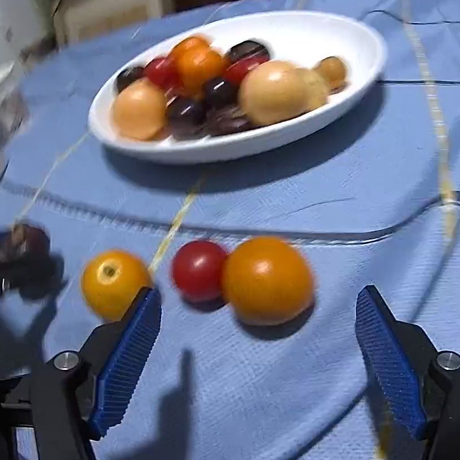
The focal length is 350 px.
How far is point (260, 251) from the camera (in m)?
0.14
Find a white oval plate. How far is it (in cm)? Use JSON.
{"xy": [314, 33], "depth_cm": 32.9}
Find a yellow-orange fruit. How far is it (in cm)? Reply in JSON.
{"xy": [113, 282], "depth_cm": 14.6}
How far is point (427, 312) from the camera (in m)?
0.14
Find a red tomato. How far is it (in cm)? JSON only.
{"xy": [199, 270], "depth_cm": 15.3}
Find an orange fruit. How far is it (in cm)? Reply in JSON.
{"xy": [267, 279], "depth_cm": 13.3}
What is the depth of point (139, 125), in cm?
23.9
